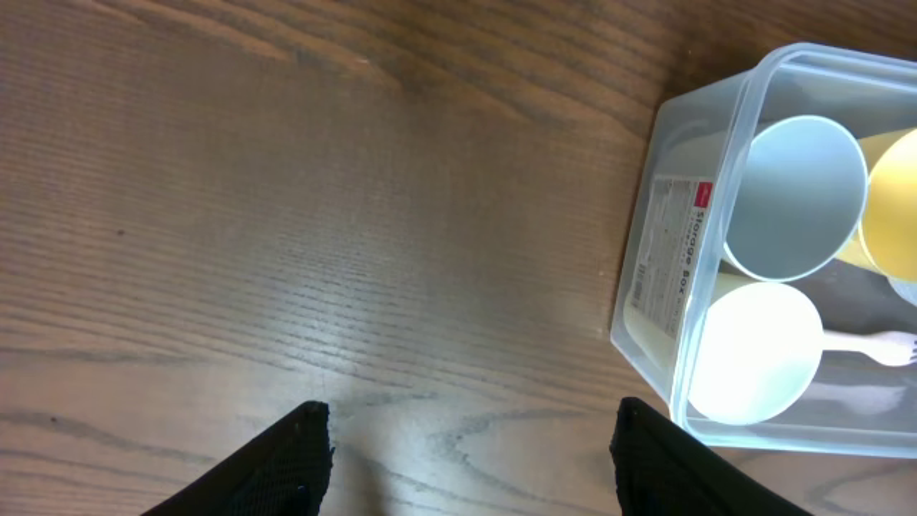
(1) side-to-side offset of the white utensil @ (890, 346) from fingertips
Report lengths in millimetres. Leave out the unit. Use signs: + is right.
Solution: 312
(2) Say whether the white cup @ (760, 353) is left of the gripper. (yes/no)
Solution: no
(3) How far does the hand need to go straight ahead to be even with the white utensil @ (890, 346)? Report lengths in millimetres. Leave out the unit.
Solution: 203
(4) distance from fingertips to the yellow cup @ (880, 250)? Report lengths in millimetres. Leave out the unit.
Solution: 251
(5) Does the TCP fall short of the white cup @ (760, 353) after 60 mm along its heading? (yes/no)
Solution: yes
